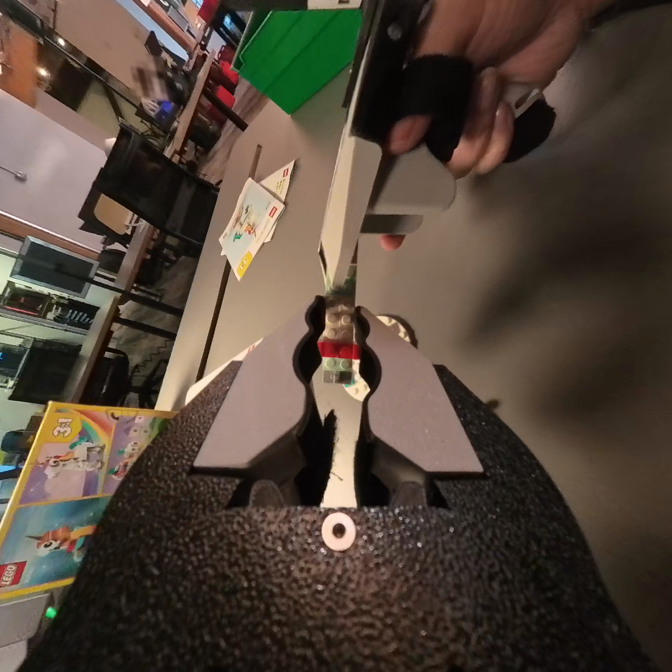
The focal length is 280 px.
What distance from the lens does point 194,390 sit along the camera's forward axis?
1.253 feet

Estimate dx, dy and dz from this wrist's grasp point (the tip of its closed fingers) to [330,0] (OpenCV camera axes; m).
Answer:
(-0.003, -0.169, 0.003)

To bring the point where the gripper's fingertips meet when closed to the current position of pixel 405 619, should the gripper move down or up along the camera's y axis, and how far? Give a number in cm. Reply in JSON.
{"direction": "down", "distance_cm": 5.6}

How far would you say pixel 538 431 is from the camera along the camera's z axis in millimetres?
131

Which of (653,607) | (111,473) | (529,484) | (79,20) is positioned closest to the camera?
(529,484)

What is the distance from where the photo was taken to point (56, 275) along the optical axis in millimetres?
1566

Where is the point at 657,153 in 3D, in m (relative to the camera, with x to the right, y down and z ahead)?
(0.151, -0.086, 0.132)

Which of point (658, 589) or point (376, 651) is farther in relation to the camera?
point (658, 589)

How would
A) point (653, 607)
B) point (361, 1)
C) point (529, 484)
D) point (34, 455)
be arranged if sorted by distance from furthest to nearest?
point (34, 455)
point (361, 1)
point (653, 607)
point (529, 484)

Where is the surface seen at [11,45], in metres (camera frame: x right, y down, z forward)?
(-4.992, -4.475, 4.340)

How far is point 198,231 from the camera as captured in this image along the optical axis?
6.425ft

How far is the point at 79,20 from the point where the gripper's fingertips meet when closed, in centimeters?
771.3

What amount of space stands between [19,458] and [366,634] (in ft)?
24.701

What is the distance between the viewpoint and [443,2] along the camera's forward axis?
0.373 feet

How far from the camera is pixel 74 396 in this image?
5.423ft

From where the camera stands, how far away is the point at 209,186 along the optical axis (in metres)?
1.994

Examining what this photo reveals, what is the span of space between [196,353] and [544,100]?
47.6 cm

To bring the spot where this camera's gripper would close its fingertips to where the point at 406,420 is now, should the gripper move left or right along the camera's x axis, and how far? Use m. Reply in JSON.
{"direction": "right", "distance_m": 0.019}

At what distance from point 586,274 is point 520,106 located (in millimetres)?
95

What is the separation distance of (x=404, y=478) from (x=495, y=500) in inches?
0.73

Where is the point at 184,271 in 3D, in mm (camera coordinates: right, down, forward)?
(-1965, -841, 3652)

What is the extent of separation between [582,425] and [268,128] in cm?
65.1

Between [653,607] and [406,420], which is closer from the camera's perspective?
[406,420]

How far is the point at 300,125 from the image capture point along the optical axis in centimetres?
44.0

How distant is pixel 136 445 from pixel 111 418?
48mm

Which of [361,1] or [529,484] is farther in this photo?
[361,1]

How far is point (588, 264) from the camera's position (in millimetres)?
138
